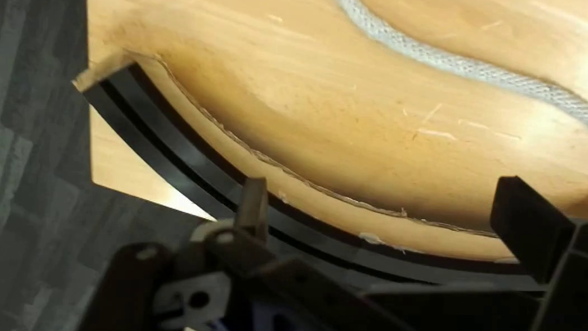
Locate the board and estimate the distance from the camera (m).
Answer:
[190,156], 0.481 m

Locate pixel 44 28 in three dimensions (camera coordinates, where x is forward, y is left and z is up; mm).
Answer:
(1478, 858, 472)

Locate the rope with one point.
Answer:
[459, 65]

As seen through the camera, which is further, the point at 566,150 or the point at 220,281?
the point at 566,150

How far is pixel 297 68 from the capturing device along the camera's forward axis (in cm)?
44.0

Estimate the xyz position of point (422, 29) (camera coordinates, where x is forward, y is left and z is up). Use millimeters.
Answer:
(406, -127, 135)

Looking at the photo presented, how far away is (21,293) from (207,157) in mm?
2451

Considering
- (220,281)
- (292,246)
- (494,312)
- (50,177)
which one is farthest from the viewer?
(50,177)

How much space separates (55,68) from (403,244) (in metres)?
1.507

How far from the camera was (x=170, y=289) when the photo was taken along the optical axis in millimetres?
92

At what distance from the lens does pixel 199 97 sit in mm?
486

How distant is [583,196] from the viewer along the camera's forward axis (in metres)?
0.454

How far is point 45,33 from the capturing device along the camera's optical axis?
148.8 centimetres

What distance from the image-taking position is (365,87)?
1.437ft

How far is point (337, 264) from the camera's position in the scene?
0.547 metres

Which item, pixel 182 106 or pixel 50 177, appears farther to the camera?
pixel 50 177

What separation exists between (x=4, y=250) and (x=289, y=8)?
238.0 cm

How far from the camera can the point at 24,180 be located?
1.890 metres

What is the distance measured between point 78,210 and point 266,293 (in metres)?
2.077
